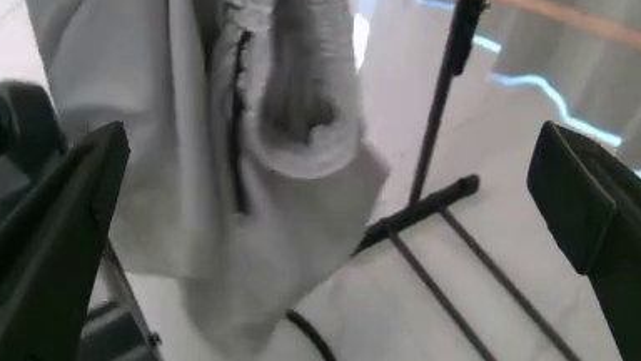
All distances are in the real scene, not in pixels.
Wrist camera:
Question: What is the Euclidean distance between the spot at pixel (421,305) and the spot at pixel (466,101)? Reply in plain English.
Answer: The straight-line distance between the spot at pixel (421,305) and the spot at pixel (466,101) is 2 ft.

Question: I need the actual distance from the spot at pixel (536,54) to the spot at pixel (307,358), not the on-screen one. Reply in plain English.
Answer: As the crow flies, the spot at pixel (536,54) to the spot at pixel (307,358) is 3 ft.

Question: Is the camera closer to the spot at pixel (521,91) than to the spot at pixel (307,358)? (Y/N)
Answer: N

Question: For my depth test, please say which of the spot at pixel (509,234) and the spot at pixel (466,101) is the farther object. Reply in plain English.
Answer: Looking at the spot at pixel (509,234) and the spot at pixel (466,101), the one further back is the spot at pixel (466,101).

